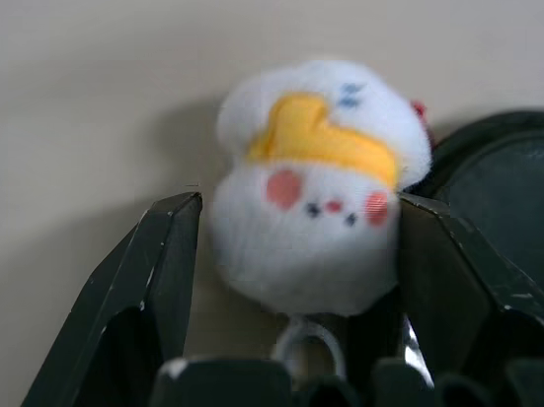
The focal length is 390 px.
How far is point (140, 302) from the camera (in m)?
0.06
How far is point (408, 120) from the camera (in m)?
0.10
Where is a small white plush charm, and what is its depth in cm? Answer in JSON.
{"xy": [314, 221], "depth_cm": 8.5}
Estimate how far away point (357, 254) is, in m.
0.09
